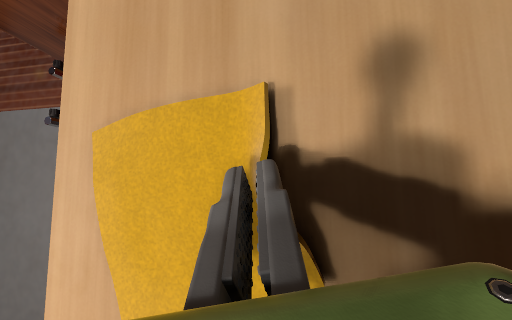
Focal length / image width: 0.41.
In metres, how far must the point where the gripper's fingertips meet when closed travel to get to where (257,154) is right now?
0.007

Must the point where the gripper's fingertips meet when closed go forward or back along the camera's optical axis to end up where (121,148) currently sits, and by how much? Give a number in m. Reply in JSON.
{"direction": "forward", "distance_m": 0.026}

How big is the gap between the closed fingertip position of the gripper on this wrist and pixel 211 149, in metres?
0.037

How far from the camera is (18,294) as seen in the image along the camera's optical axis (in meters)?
1.203

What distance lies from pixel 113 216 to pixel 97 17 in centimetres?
17.4

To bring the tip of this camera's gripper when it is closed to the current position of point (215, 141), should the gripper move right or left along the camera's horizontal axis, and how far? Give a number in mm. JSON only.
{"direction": "left", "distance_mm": 28}

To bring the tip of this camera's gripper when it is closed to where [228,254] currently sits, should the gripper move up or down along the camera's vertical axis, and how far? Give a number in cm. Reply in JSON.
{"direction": "down", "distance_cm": 2.8}

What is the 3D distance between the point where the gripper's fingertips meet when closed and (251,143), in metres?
0.016

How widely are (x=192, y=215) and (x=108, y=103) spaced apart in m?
0.119

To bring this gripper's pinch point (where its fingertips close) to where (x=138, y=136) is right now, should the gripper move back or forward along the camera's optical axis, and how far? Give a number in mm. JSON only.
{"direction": "forward", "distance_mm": 25}

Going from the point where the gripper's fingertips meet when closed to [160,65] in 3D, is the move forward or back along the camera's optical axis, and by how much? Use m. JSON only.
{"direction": "forward", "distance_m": 0.033}

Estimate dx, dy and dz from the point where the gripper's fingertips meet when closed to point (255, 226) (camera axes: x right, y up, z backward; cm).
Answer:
(0.1, -4.2, -0.4)

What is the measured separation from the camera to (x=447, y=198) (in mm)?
137

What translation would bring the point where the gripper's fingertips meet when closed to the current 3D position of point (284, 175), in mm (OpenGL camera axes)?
(21, -8, -8)

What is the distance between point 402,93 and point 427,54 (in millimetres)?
31

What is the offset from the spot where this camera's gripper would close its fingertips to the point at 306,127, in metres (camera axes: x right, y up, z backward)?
(0.037, 0.026, -0.009)

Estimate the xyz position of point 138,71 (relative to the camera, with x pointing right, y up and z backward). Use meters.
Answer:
(-0.097, 0.073, -0.182)

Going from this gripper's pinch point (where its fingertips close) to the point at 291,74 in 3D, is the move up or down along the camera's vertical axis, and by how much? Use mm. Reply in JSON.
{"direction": "up", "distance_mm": 66}

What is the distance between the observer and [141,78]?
18.1 centimetres

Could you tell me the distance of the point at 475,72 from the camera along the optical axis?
141 millimetres
